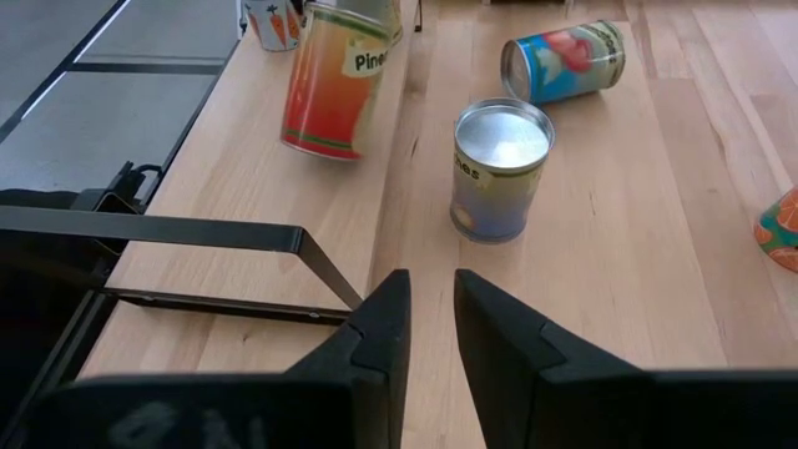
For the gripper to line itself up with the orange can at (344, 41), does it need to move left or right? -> Left.
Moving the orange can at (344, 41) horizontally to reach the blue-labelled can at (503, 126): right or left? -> Right.
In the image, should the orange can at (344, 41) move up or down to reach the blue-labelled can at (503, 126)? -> Down.
